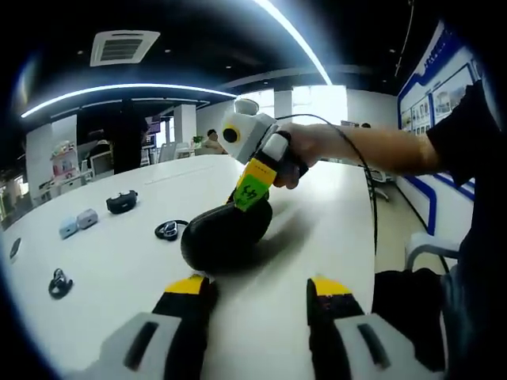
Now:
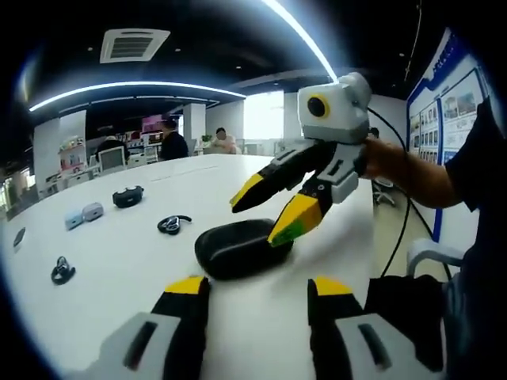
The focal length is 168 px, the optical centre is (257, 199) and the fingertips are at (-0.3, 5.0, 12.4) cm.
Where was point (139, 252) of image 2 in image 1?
[137, 261]
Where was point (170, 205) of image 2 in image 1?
[165, 208]
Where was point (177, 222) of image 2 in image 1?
[175, 228]
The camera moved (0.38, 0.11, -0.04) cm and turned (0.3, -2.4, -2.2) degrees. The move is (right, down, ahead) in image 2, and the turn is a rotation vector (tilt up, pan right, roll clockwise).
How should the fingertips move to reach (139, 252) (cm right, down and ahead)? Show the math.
In image 1: (137, 261)
Lens distortion: too large to triangulate
Depth ≈ 14.4 cm
Right of the camera ≈ -12.9 cm
Down from the camera ≈ 5.8 cm
From the fingertips = (right, down, depth) - fingertips = (-12.9, 5.8, 14.4) - (-0.3, 5.0, 12.4) = (-12.6, 0.8, 2.0) cm
Between the fingers? no
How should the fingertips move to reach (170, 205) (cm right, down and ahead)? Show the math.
In image 1: (165, 208)
Lens distortion: too large to triangulate
Depth ≈ 27.5 cm
Right of the camera ≈ -15.7 cm
Down from the camera ≈ 1.0 cm
From the fingertips = (right, down, depth) - fingertips = (-15.7, 1.0, 27.5) - (-0.3, 5.0, 12.4) = (-15.4, -4.0, 15.1) cm
Between the fingers? no
